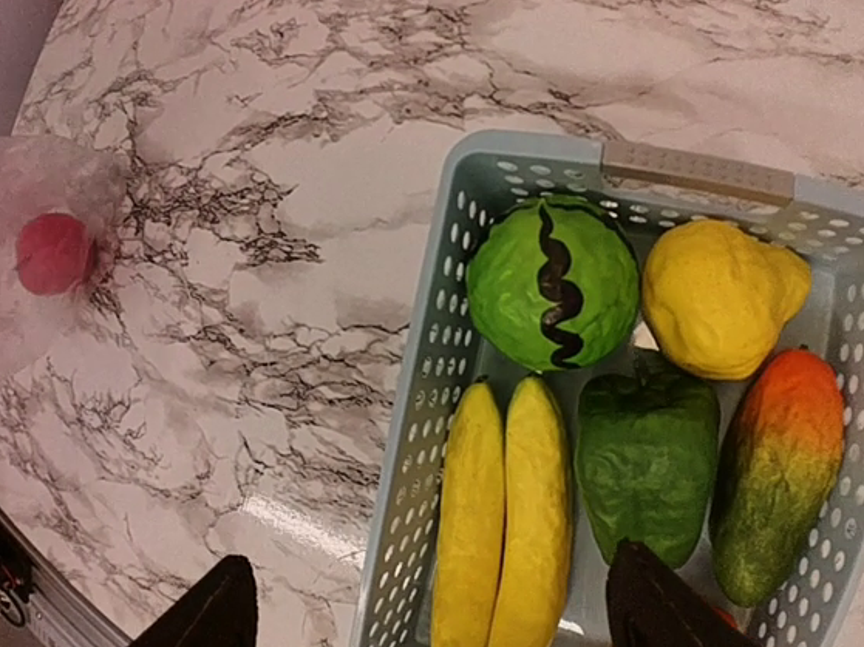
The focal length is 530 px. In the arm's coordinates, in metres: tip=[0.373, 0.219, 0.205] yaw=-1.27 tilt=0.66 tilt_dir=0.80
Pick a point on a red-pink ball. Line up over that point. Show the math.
Red-pink ball: pixel (54, 247)
Going straight down, the gripper lands at: (539, 458)
Offset right in the picture ≈ -0.356 m
Offset up in the picture ≈ 0.135 m
Picture right, in the arm's axes = (cos(yaw), sin(yaw)) = (cos(-1.27), sin(-1.27)) = (0.296, -0.955)
Picture up, in the arm's axes = (-sin(yaw), cos(yaw)) = (0.955, 0.296)
Move = offset right × picture right + offset up × picture up = -0.356 × (0.296, -0.955) + 0.135 × (0.955, 0.296) = (0.024, 0.380) m
Goal = tip + move = (0.373, 0.219) + (0.024, 0.380) = (0.397, 0.599) m
Distance to move = √(0.024² + 0.380²) = 0.381 m
Lined up before the move (within 0.02 m)? 0.381 ≥ 0.02, so no
